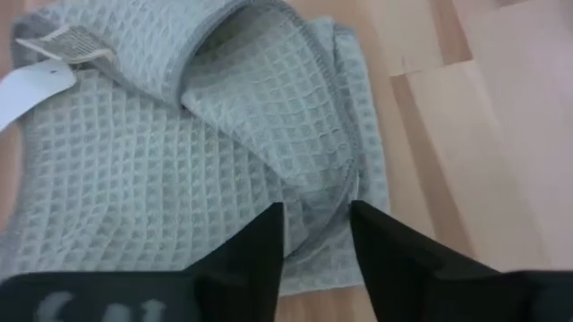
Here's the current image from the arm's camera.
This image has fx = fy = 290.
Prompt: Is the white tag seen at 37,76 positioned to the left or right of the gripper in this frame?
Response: Left

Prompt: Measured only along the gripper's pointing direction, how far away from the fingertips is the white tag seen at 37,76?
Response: Around 59mm

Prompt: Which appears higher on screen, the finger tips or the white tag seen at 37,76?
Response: The white tag seen at 37,76

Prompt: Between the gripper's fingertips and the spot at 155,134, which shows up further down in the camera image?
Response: The gripper's fingertips

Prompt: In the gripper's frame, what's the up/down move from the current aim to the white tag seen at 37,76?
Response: Up: 47mm

